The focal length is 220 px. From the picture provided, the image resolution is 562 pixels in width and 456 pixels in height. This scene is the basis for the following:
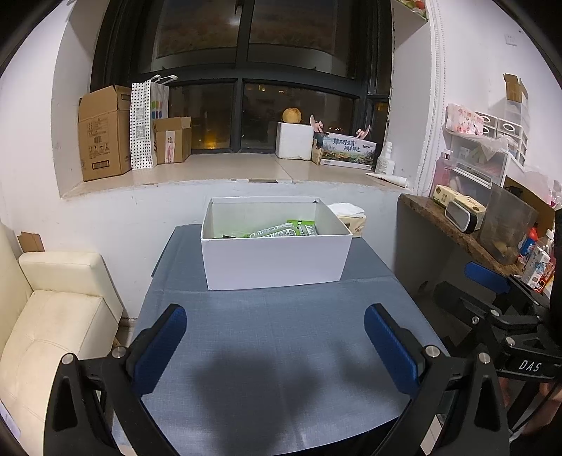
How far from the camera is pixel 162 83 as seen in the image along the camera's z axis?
0.710 metres

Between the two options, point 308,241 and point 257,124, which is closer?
point 308,241

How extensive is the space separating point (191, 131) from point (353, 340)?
1.187 m

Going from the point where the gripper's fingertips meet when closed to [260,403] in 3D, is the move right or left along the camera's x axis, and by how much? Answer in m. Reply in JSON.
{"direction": "left", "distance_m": 0.022}

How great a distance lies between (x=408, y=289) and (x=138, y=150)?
5.385 feet

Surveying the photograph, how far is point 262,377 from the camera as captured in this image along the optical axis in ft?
0.885

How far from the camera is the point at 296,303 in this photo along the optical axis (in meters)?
0.405

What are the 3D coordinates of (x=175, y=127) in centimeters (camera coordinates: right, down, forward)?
(-43.7, -49.9, 76.2)

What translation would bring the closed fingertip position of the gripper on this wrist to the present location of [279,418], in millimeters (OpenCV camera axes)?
(4, 197, 85)

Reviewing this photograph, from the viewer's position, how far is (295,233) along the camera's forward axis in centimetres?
54.0

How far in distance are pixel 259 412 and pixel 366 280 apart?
0.374m

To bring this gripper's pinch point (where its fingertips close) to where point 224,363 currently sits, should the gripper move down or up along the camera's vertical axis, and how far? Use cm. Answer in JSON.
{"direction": "down", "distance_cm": 14.7}

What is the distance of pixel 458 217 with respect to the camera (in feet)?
1.741

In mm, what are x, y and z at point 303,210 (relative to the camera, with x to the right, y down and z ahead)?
(72, -88, 584)

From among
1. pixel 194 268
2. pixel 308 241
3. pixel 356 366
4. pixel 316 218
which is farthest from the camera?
pixel 316 218

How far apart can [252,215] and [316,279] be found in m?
0.239

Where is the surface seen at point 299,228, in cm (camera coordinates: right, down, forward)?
(5.9, -3.9, 57.4)

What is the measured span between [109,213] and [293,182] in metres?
0.657

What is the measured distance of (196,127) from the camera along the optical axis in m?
0.994

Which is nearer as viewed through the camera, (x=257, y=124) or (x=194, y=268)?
(x=194, y=268)

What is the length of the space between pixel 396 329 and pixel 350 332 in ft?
0.992

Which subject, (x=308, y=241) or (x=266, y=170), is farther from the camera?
(x=266, y=170)

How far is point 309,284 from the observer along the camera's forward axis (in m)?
0.453

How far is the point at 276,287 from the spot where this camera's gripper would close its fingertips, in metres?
0.312

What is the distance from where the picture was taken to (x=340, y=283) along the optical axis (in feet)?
1.513

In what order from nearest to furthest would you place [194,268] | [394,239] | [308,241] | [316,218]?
[308,241], [194,268], [316,218], [394,239]

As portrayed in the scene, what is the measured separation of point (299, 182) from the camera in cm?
68.3
